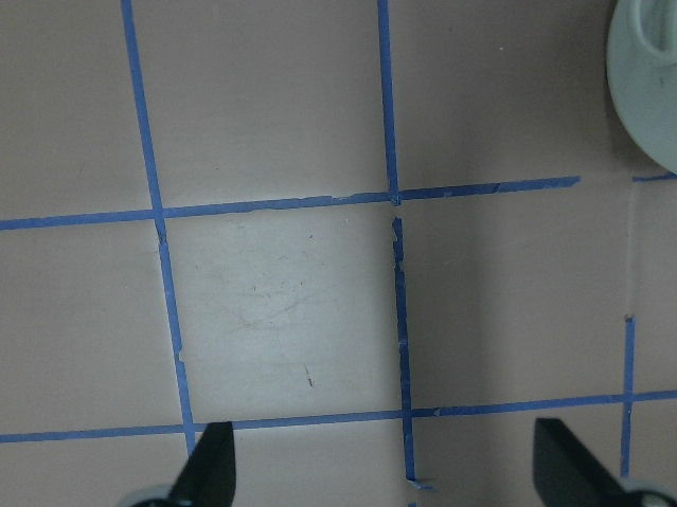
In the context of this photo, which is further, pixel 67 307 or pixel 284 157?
pixel 67 307

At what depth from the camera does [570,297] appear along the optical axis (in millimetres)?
506

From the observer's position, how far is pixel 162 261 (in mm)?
505

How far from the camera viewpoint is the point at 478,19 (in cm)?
45.5

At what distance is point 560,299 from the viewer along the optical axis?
0.507 m

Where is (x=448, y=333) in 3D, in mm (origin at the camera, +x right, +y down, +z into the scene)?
(116, 85, 516)

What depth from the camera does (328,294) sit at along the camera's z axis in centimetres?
50.9

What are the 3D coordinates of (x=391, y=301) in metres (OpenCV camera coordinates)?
(0.055, 0.050, 0.510)

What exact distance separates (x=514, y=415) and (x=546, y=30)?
395mm

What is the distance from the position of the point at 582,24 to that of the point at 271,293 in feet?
1.301

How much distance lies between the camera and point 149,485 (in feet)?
1.826

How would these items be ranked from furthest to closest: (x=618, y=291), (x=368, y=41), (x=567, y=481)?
(x=618, y=291)
(x=368, y=41)
(x=567, y=481)

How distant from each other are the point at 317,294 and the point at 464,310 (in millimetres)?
155

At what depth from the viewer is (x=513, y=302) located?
0.508 meters

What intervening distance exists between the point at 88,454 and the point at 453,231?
0.471 meters

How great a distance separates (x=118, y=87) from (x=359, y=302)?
0.317 metres

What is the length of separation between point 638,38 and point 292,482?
0.557 meters

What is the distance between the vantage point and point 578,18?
0.454m

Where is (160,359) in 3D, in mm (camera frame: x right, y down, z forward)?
(-190, 113, 526)

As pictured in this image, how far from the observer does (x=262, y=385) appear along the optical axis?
0.530 m

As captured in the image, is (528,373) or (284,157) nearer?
(284,157)

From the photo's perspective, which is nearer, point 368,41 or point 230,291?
point 368,41

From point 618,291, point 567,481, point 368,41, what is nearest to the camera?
point 567,481
